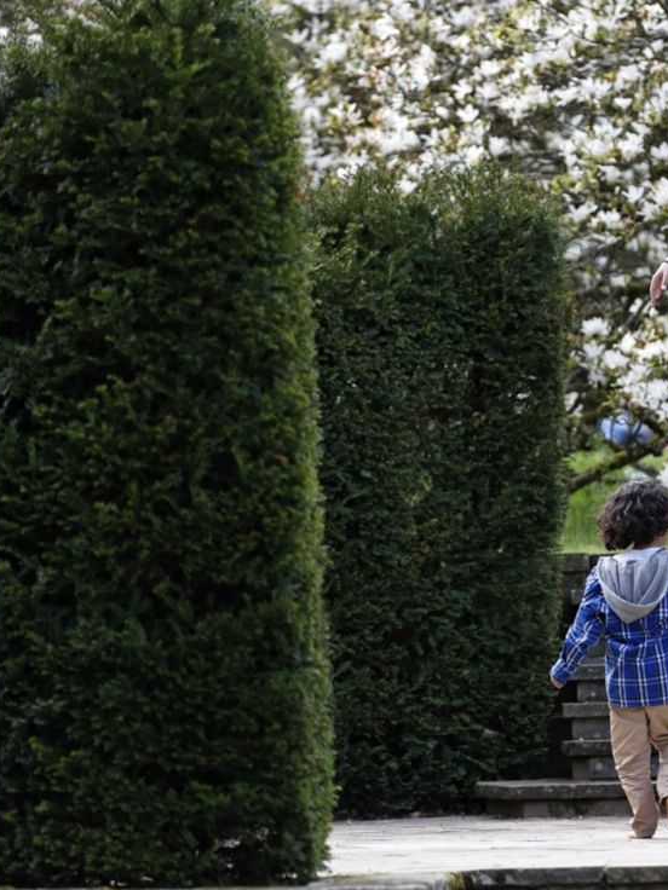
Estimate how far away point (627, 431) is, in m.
27.922
